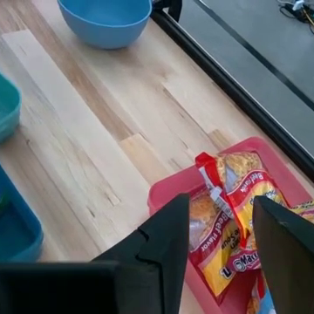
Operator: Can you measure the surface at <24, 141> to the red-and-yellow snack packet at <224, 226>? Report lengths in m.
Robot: A string stretched from the surface at <24, 141> to the red-and-yellow snack packet at <224, 226> would measure 0.280 m.
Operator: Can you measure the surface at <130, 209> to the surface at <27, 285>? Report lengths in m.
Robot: A string stretched from the surface at <130, 209> to the surface at <27, 285> would measure 0.338 m.
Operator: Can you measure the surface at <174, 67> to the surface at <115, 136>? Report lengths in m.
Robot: A string stretched from the surface at <174, 67> to the surface at <115, 136> would measure 0.190 m.
